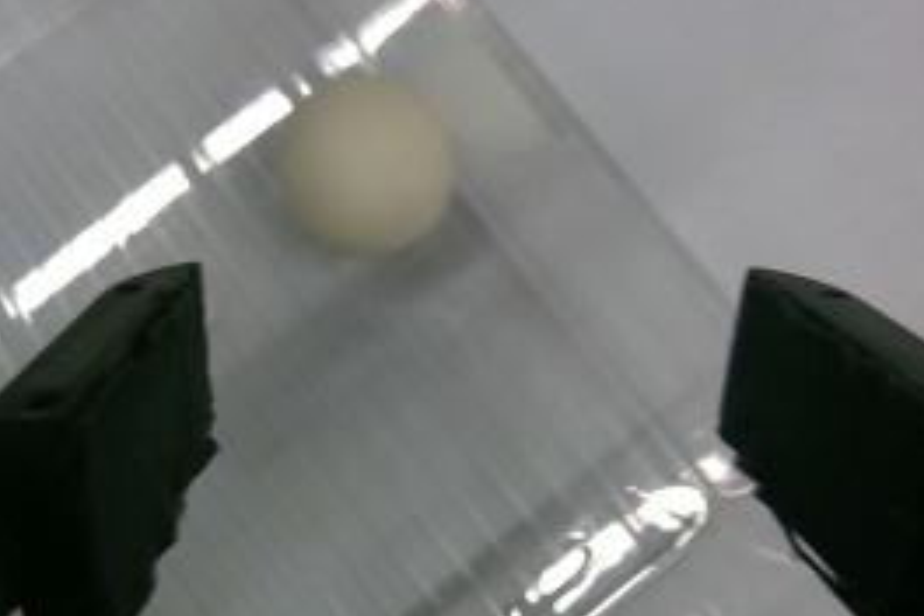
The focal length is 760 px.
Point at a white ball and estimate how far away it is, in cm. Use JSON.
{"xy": [365, 173], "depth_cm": 17.7}
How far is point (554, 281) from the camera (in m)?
0.197
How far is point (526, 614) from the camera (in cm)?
19.1
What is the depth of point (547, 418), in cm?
19.4
